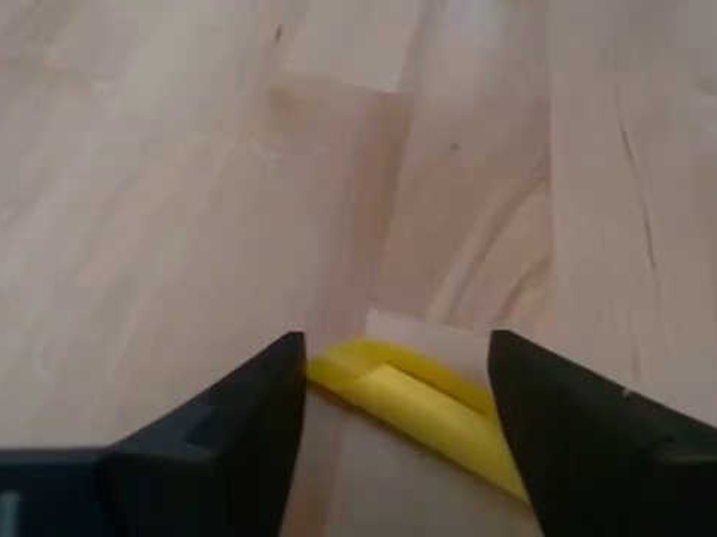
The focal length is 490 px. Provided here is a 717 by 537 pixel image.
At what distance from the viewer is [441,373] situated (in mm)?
102

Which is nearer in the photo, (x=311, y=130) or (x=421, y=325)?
(x=421, y=325)

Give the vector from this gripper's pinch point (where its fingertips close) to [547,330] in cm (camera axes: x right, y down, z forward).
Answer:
(3.3, -0.6, 0.0)

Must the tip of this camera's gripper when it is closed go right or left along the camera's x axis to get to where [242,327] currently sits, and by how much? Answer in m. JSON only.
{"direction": "left", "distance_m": 0.034}

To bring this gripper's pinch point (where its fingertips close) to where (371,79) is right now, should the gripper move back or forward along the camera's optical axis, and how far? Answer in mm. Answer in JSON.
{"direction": "forward", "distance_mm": 32}

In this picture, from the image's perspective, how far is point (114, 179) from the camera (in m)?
0.12

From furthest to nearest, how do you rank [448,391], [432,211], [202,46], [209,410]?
1. [202,46]
2. [432,211]
3. [448,391]
4. [209,410]

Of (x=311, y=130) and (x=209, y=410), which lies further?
(x=311, y=130)

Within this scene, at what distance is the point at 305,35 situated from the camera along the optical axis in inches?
5.84

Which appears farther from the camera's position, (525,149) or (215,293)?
(525,149)

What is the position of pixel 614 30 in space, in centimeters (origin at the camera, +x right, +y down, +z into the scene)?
(8.5, -8.0, 16.1)

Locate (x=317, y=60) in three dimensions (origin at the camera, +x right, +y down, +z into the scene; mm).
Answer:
(-12, -62, 144)

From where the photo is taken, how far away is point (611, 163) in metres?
0.13

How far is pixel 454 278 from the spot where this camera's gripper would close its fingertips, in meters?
0.02

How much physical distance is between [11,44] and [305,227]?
0.345 ft

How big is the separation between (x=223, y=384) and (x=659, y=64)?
165 millimetres

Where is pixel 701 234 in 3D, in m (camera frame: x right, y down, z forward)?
(0.089, -0.009, 0.125)

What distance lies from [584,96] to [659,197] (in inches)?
1.52

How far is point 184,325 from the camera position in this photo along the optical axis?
0.10 metres

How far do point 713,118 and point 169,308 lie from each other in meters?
0.16

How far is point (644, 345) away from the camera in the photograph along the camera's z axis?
11.0cm

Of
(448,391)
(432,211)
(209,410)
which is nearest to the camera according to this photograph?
(209,410)

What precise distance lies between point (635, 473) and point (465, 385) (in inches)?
1.73

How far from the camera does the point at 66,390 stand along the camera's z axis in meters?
0.09

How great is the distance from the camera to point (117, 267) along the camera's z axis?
10.4 centimetres

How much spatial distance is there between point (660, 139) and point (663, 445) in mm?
112

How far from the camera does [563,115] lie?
141 mm
